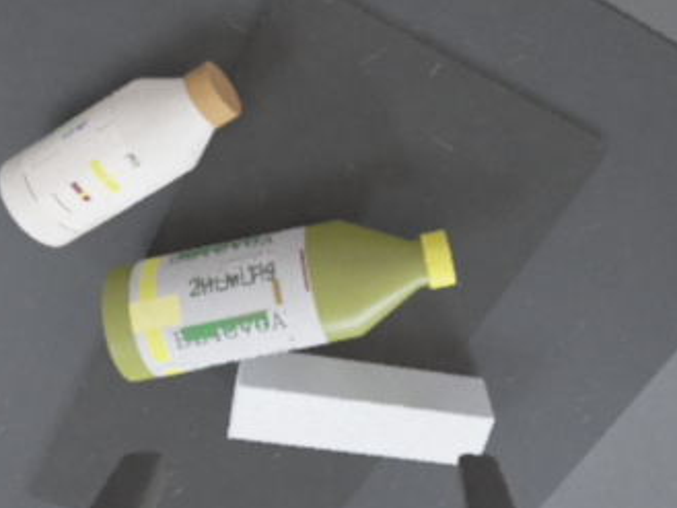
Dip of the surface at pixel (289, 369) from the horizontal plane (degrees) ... 90 deg
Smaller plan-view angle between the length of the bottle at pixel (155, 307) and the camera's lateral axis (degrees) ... 13 deg
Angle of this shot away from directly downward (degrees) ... 32 deg
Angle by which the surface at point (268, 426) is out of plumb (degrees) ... 90 deg
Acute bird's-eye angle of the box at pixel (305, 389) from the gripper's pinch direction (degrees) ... 13 deg
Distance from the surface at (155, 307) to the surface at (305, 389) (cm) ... 11.3 cm
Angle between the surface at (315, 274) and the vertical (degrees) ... 48 deg
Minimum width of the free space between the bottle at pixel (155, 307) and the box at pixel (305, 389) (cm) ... 2.3 cm
